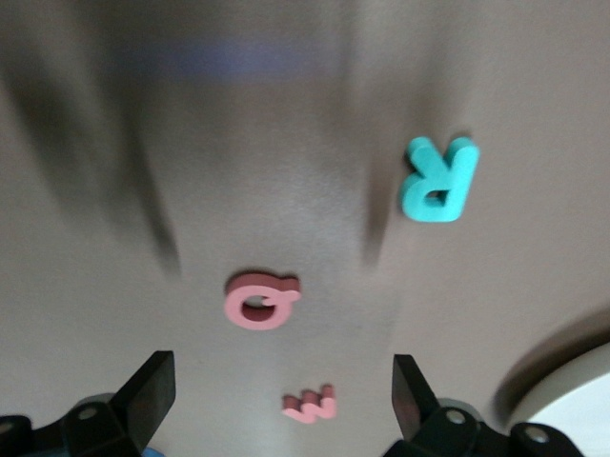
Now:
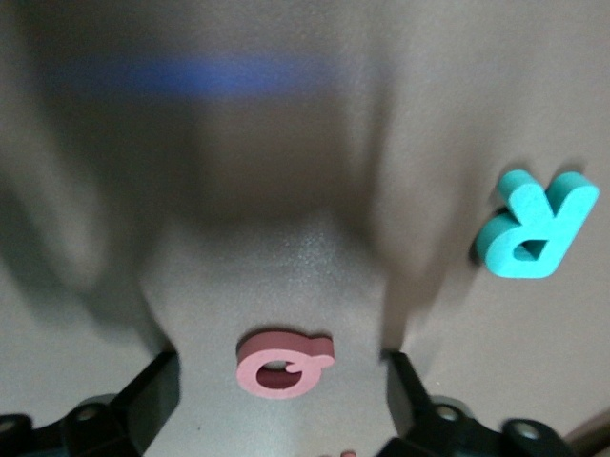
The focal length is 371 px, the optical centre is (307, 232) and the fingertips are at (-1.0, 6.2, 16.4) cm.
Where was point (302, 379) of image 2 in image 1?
[277, 312]
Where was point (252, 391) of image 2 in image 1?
[238, 323]
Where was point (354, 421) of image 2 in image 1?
[326, 355]
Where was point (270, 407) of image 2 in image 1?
[254, 338]
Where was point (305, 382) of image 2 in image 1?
[279, 315]
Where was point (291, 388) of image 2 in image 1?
[268, 321]
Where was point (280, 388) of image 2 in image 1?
[260, 321]
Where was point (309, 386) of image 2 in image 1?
[283, 318]
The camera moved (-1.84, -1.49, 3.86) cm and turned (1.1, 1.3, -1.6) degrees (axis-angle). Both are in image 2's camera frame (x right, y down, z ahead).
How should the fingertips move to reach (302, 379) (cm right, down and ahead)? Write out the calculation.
Same point in image 1: (277, 312)
Lens distortion: small
Without the rotation = (277, 312) rotated by (-1.1, -1.3, 1.6) degrees = (266, 319)
Parallax in y = 319 − 379 = -60 px
Pixels from centre = 319 − 232 = 87 px
Depth = (focal length × move down − pixels from centre × move ahead) ÷ parallax = (371 × (-1.49) − 87 × 3.86) ÷ (-60) = (-552.79 − 335.82) ÷ (-60) = -888.61 ÷ (-60) = 14.8 cm
Right of the camera = (x − centre x) × depth ÷ focal length = (302 − 307) × 14.8 ÷ 371 = -0.2 cm
Down from the camera = (y − centre y) × depth ÷ focal length = (379 − 232) × 14.8 ÷ 371 = 5.9 cm
From the fingertips = (right, down, depth) − fingertips = (-0.2, 5.9, 14.8) − (-1.0, 6.2, 16.4) = (0.8, -0.3, -1.6) cm
Would closing now pinch that exact spot? yes
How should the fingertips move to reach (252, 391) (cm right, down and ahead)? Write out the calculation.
Same point in image 1: (238, 323)
Lens distortion: small
Without the rotation = (238, 323) rotated by (-1.1, -1.3, 1.6) degrees = (226, 329)
Parallax in y = 329 − 391 = -62 px
Pixels from centre = 329 − 232 = 97 px
Depth = (focal length × move down − pixels from centre × move ahead) ÷ parallax = (371 × (-1.49) − 97 × 3.86) ÷ (-62) = (-552.79 − 374.42) ÷ (-62) = -927.21 ÷ (-62) = 15.0 cm
Right of the camera = (x − centre x) × depth ÷ focal length = (252 − 307) × 15.0 ÷ 371 = -2.2 cm
Down from the camera = (y − centre y) × depth ÷ focal length = (391 − 232) × 15.0 ÷ 371 = 6.4 cm
From the fingertips = (right, down, depth) − fingertips = (-2.2, 6.4, 15.0) − (-1.0, 6.2, 16.4) = (-1.2, 0.2, -1.4) cm
Would closing now pinch that exact spot? yes
